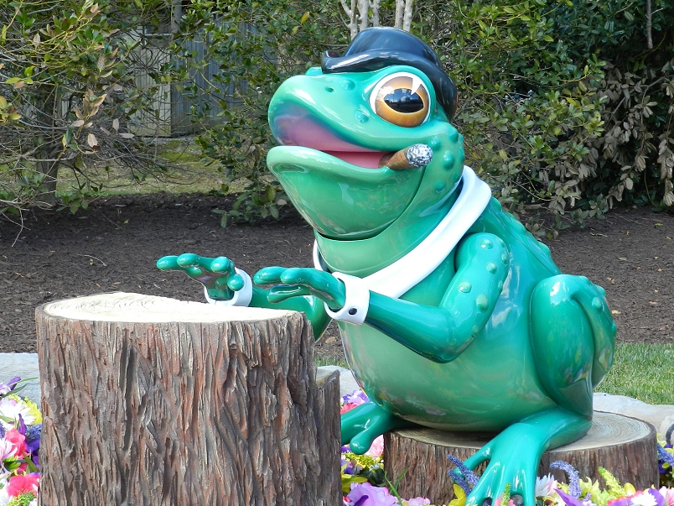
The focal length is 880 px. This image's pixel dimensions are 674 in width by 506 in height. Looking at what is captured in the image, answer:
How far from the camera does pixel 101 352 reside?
1.71 m

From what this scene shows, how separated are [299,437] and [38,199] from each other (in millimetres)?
5257

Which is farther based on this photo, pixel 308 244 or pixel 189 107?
pixel 189 107

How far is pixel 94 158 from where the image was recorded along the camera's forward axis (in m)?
6.07

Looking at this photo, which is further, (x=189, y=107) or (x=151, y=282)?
(x=189, y=107)

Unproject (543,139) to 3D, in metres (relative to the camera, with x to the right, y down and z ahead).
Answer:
(1.50, -0.82, 6.40)

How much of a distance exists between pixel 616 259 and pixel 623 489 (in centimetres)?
451

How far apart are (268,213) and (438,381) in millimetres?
4678

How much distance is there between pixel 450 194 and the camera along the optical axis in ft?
6.99

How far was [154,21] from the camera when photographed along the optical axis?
6.18 meters

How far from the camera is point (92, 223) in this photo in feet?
21.8

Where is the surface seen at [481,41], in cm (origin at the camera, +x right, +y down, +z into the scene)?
(99, -144, 601)

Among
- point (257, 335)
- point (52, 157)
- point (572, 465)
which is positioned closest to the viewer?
point (257, 335)

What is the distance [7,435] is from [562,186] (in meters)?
5.37

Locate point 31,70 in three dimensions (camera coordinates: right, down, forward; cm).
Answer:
(-161, -96, 463)

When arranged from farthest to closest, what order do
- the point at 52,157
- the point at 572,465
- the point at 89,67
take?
the point at 52,157 → the point at 89,67 → the point at 572,465

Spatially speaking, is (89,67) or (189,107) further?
(189,107)

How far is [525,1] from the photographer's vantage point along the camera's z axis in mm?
6040

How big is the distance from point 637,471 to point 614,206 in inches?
242

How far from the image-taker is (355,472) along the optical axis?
8.37 feet

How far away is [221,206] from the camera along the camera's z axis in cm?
737

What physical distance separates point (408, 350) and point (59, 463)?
0.81 m

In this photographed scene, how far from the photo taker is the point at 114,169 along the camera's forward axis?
9.21 metres
